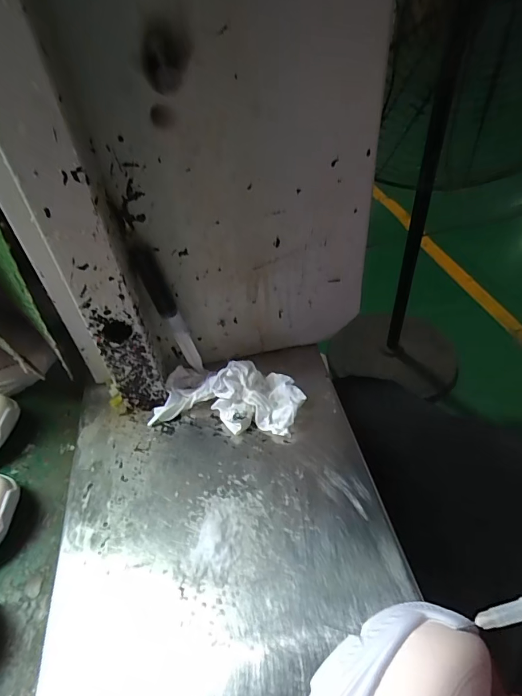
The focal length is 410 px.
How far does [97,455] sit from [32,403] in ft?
0.41

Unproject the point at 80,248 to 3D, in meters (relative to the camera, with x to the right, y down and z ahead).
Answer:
(-0.115, -0.064, 0.264)

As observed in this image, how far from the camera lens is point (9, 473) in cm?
37.1

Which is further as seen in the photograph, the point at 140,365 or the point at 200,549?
the point at 140,365

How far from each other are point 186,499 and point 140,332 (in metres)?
0.13

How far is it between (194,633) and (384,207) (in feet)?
5.76

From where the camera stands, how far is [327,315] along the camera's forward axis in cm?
39.7

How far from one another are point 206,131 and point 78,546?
30.0 cm

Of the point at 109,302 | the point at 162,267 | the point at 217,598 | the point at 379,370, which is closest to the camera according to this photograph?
the point at 217,598

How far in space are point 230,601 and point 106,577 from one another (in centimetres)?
8.8

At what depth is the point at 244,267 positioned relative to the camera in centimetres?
34.6

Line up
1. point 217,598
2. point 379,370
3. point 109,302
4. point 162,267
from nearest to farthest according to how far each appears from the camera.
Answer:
1. point 217,598
2. point 109,302
3. point 162,267
4. point 379,370

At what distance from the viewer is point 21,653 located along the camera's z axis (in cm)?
27.9

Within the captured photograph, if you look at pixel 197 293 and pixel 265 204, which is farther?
pixel 197 293

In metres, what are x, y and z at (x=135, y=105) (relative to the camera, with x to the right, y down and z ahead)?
(-0.076, -0.146, 0.248)

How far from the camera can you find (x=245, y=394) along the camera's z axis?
362mm

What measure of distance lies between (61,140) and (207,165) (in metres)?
0.09

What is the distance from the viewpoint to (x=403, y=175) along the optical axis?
80.2cm

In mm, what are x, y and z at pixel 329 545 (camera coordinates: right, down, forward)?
(48, 137, 285)

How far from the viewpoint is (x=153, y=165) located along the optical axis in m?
0.27

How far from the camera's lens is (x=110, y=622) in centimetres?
26.3

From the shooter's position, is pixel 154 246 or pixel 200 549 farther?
pixel 154 246

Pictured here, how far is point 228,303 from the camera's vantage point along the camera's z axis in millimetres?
366
